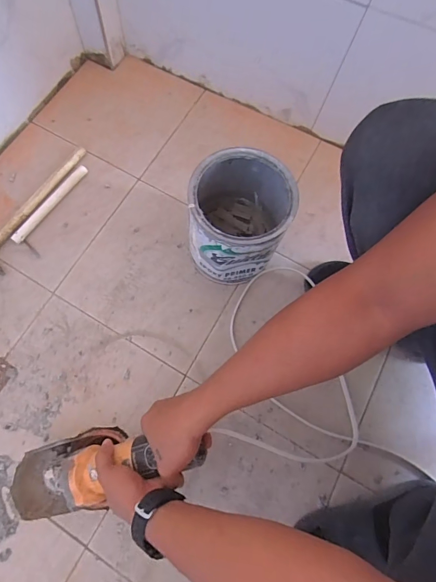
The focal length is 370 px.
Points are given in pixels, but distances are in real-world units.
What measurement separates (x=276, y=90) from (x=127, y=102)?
0.360m

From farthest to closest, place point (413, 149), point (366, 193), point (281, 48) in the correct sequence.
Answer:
point (281, 48) → point (366, 193) → point (413, 149)

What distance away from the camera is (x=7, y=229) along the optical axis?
718mm

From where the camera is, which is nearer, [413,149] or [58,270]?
[413,149]

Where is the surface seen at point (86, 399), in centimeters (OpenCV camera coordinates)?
(-23.6, 19.0, 64.7)

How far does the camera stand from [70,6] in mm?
793

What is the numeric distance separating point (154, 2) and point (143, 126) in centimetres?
27.8

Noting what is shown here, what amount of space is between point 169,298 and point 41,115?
1.870 ft

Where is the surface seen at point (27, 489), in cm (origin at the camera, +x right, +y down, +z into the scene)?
(-32.8, 33.9, 62.9)

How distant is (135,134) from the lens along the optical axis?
0.822 meters

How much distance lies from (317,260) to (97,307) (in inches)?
17.75

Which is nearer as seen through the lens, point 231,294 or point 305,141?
point 231,294

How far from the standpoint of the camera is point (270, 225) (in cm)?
72.5

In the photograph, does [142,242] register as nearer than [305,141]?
Yes

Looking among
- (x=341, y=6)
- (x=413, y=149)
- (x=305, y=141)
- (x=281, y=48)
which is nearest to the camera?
(x=413, y=149)

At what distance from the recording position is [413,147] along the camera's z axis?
32.5cm

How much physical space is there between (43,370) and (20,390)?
0.052 m

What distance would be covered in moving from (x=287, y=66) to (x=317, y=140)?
17.7 centimetres

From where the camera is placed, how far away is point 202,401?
0.435m

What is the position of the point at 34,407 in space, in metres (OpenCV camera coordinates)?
(-0.329, 0.206, 0.644)

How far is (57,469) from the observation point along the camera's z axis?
1.835ft

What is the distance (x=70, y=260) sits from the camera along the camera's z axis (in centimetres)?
71.9

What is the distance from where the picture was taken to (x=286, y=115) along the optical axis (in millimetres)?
842
